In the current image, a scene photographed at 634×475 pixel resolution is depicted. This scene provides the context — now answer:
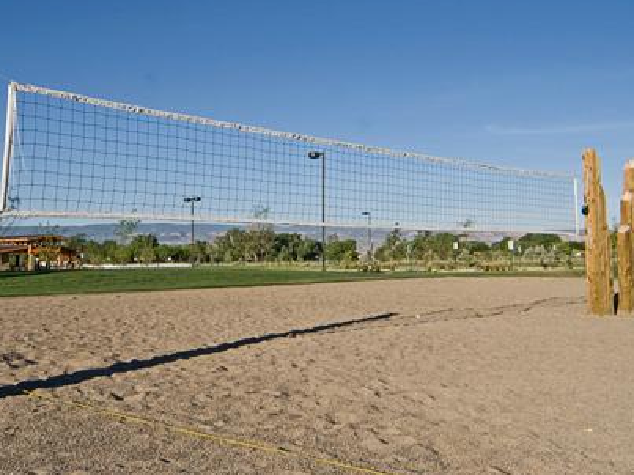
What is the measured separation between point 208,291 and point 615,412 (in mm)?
10478

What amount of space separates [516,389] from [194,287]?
10.7 metres

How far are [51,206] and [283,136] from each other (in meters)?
3.89

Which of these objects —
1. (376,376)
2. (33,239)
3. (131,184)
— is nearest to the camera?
(376,376)

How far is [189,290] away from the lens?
46.8 feet

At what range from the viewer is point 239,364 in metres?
5.34

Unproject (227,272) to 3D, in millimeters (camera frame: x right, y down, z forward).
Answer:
(-2328, 912, 20003)

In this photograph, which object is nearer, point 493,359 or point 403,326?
point 493,359

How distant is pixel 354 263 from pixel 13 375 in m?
28.0

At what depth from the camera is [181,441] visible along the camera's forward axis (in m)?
3.25

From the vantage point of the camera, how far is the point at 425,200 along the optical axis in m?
14.7

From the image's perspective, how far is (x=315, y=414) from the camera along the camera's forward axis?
388cm

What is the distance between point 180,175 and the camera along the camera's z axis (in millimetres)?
10740

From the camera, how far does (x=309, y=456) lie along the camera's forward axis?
3.10m

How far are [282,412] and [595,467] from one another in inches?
57.3

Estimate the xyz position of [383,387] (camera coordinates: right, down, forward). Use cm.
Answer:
(38, 88, 462)

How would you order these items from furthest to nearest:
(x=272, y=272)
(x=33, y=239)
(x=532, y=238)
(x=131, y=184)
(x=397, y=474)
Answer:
1. (x=532, y=238)
2. (x=33, y=239)
3. (x=272, y=272)
4. (x=131, y=184)
5. (x=397, y=474)

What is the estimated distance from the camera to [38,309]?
9.54 m

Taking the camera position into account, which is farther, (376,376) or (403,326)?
(403,326)

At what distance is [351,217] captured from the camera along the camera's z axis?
535 inches

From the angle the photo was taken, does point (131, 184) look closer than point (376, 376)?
No

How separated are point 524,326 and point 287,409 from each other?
496cm

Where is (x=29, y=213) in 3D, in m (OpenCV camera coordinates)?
(-2.87, -0.24, 7.59)
